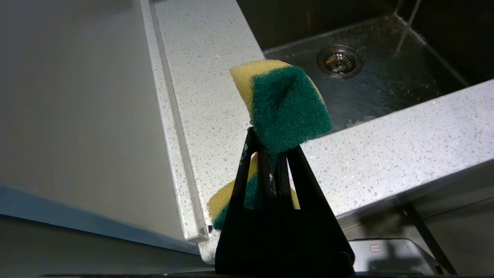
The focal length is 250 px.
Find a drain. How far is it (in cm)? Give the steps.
Position in the image: (338, 59)
Edge pixels: (317, 61), (361, 61)
Apparent size = 361 - 317 = 44 px
True size: about 11.5 cm
Depth = focal length * true size / apparent size = 250 * 11.5 / 44 = 65.3 cm
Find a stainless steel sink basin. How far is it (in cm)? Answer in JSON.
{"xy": [335, 37], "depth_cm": 70.6}
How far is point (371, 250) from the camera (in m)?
0.842
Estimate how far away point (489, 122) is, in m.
0.327
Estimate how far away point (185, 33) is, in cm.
45.1
